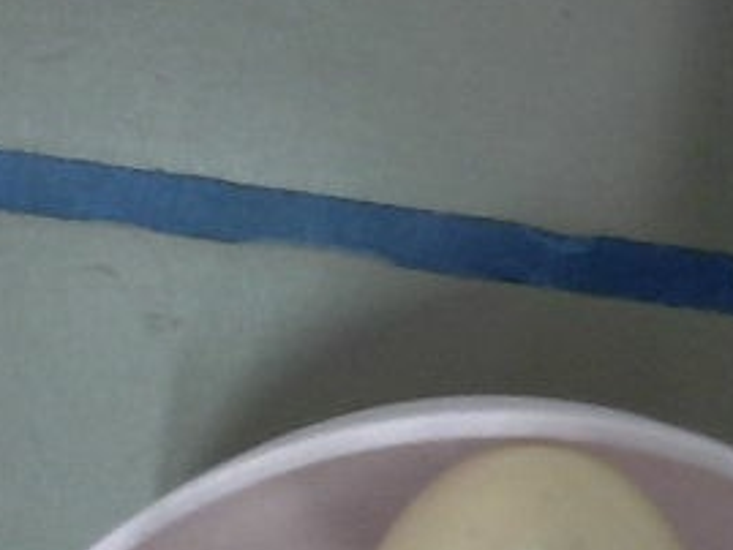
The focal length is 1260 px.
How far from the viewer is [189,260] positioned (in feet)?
0.69

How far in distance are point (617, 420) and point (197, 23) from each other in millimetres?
97

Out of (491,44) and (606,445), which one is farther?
(491,44)

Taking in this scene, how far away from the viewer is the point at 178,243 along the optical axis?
21.0 cm

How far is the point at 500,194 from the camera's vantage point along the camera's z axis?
205 mm

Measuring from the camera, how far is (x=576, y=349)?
0.685ft

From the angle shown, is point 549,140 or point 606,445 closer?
point 606,445

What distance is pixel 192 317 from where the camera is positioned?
0.21 metres

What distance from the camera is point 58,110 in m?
0.21

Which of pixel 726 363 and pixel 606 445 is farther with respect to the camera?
pixel 726 363

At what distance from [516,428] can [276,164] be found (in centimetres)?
7.3

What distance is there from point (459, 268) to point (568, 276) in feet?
0.06

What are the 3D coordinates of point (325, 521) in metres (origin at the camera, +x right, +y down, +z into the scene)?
(-0.006, 0.038, 0.193)

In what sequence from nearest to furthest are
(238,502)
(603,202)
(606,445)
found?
(606,445), (238,502), (603,202)

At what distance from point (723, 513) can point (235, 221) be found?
90 mm

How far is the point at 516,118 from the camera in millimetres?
203

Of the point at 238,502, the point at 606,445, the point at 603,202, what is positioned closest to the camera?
the point at 606,445

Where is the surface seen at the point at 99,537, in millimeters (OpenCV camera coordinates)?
(-46, 46, 219)

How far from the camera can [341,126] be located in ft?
0.67

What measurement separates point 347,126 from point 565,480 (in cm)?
8.0

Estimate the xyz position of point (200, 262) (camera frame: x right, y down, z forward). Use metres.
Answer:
(-0.027, -0.002, 0.210)

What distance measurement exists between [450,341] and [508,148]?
0.109ft

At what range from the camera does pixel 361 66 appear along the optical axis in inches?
8.01
